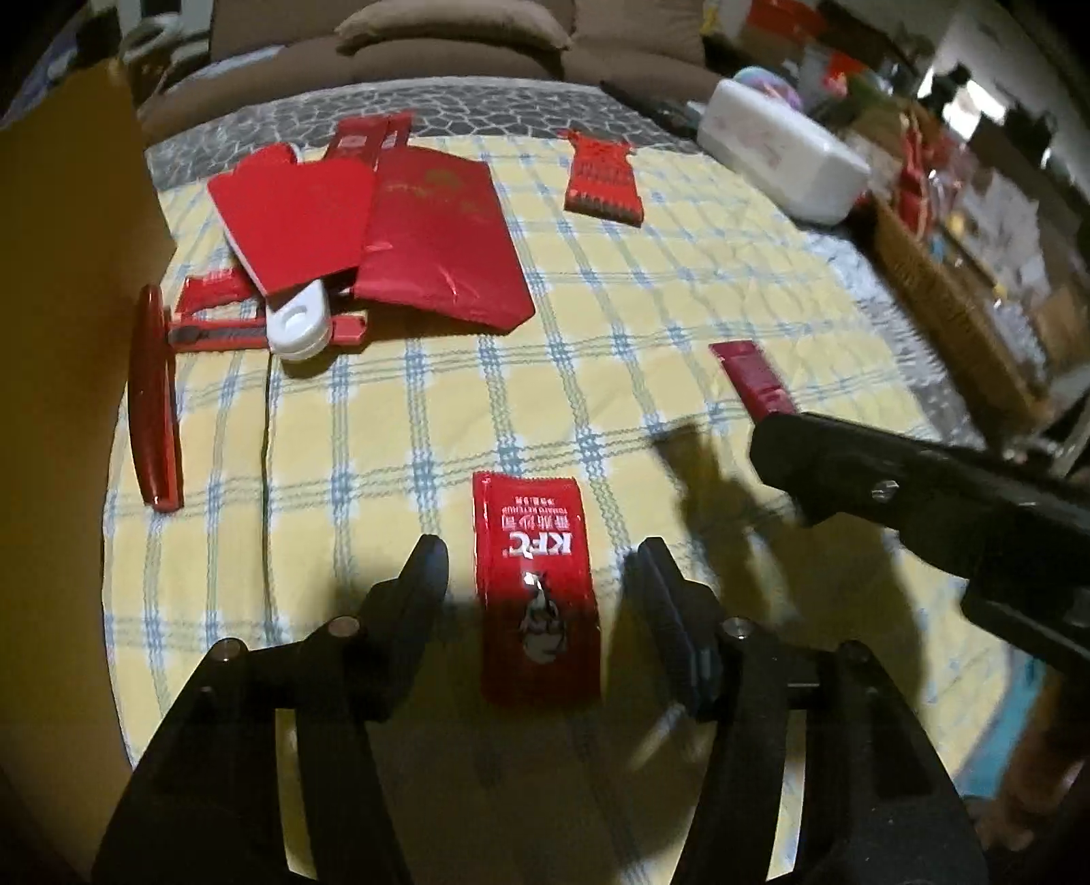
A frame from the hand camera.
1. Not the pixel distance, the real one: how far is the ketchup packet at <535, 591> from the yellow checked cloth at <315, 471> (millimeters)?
83 mm
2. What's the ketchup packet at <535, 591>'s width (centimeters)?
3.5 cm
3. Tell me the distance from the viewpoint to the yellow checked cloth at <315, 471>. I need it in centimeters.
12.8 cm
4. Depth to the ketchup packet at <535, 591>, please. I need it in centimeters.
11.9 cm
